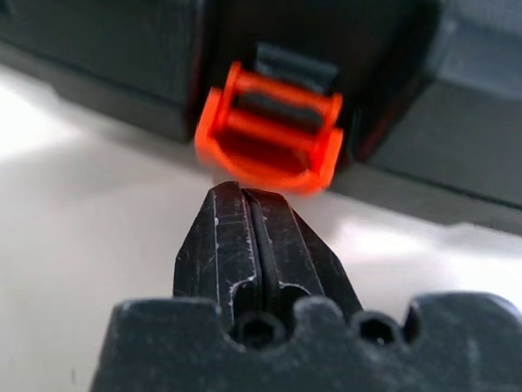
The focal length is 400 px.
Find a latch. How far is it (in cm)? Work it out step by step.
Pixel: (269, 131)
Endpoints: (201, 111), (338, 153)
Apparent size = √((338 − 201)² + (153 − 111)²) = 143 px
Physical size ≈ 2.8 cm
Distance = focal length × physical size / apparent size = 400 × 2.8 / 143 = 7.8 cm
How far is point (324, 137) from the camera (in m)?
0.077
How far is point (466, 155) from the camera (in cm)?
7.2
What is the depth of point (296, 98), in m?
0.074
